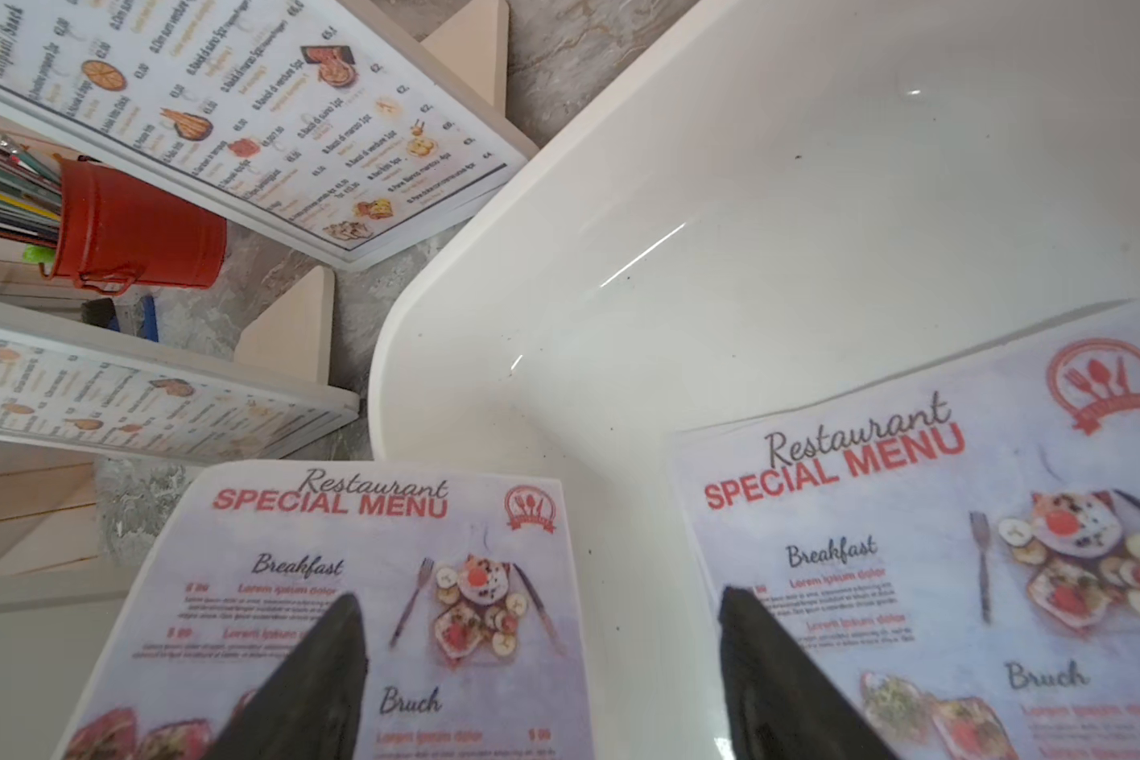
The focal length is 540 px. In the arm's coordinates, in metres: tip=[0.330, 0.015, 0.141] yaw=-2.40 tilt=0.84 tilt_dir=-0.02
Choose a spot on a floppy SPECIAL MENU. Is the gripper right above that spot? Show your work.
Floppy SPECIAL MENU: at (1000, 532)
Spot straight below the gripper: (771, 493)
Error right in the picture ≈ 0.063 m
Error up in the picture ≈ -0.001 m
Picture right, in the arm's axes = (cos(yaw), sin(yaw)) = (cos(-2.40), sin(-2.40)) = (-0.737, -0.675)
Picture up, in the arm's axes = (-sin(yaw), cos(yaw)) = (0.675, -0.737)
Move = error right × picture right + error up × picture up = 0.063 × (-0.737, -0.675) + (-0.001) × (0.675, -0.737) = (-0.047, -0.042) m
Goal = tip + move = (0.330, 0.015) + (-0.047, -0.042) = (0.283, -0.027) m
Distance to move = √((-0.047)² + (-0.042)²) = 0.063 m
Lined up (within 0.02 m)? 0.063 ≥ 0.02, so no
